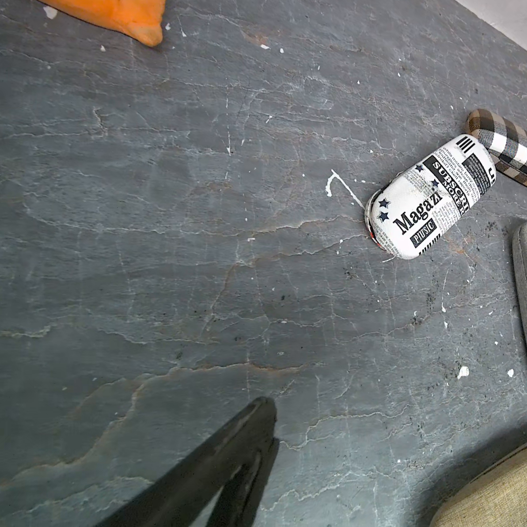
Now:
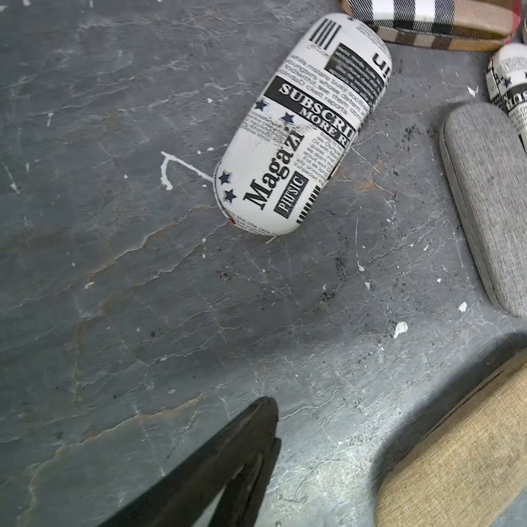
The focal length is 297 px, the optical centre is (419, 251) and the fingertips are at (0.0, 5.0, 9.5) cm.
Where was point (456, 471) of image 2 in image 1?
[508, 516]
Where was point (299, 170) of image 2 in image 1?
[433, 219]
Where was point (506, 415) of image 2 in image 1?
out of view
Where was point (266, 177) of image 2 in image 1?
[412, 214]
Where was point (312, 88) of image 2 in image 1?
[452, 171]
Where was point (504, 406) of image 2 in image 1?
out of view
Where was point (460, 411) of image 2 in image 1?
[510, 461]
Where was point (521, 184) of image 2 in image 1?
out of view
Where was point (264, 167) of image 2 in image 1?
[413, 207]
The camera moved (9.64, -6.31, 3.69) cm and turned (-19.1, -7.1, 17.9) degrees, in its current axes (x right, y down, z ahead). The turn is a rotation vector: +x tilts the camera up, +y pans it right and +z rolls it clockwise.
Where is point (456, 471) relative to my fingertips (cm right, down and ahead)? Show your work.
Same point in image 1: (508, 516)
Lens distortion: small
Without the rotation = (508, 516) rotated by (19.1, 7.1, -17.9) degrees = (583, 348)
Parallax in x = 583 - 456 = 127 px
Pixels from centre = 583 - 419 = 164 px
Depth = (focal length * move right - pixels from centre * move ahead) / parallax = (297 * 9.64 - 164 * 3.69) / 127 = (2863.08 - 605.16) / 127 = 2257.92 / 127 = 17.8 cm
Right of the camera: about 2.2 cm
Down from the camera: about 12.4 cm
From the fingertips = (right, down, depth) - fingertips = (2.2, 12.4, 17.8) - (0.0, 5.0, 9.5) = (2.2, 7.4, 8.3) cm
Is that point where the fingertips would close? no
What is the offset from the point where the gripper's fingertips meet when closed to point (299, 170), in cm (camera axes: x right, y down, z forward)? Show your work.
Same point in image 1: (433, 219)
Lens distortion: small
Without the rotation = (433, 219) rotated by (19.1, 7.1, -17.9) degrees = (445, 102)
Parallax in x = 445 - 299 = 146 px
Pixels from centre = 445 - 419 = 26 px
Depth = (focal length * move right - pixels from centre * move ahead) / parallax = (297 * 9.64 - 26 * 3.69) / 146 = (2863.08 - 95.94) / 146 = 2767.14 / 146 = 19.0 cm
Right of the camera: about -7.7 cm
Down from the camera: about -4.8 cm
From the fingertips = (right, down, depth) - fingertips = (-7.7, -4.8, 19.0) - (0.0, 5.0, 9.5) = (-7.7, -9.8, 9.5) cm
Is that point where the fingertips would close? no
